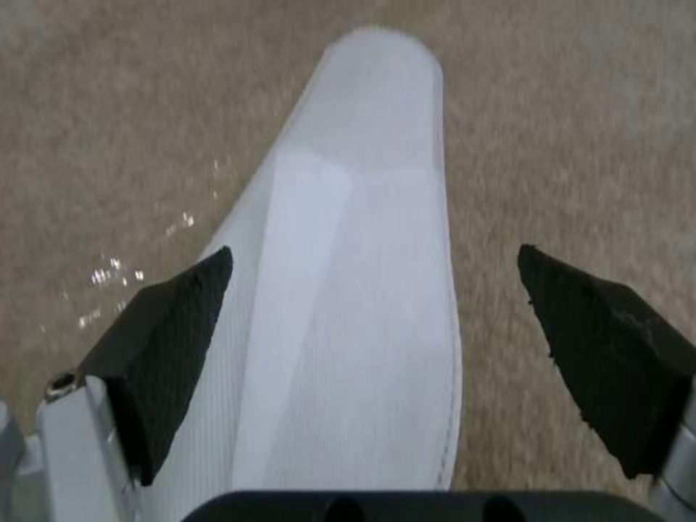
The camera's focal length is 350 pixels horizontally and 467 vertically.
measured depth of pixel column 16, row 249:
158 millimeters.
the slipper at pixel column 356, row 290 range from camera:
142 millimeters.
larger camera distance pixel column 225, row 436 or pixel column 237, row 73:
Pixel column 237, row 73.
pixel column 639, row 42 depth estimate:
308 millimeters.
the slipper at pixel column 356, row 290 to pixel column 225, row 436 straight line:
62 millimeters.
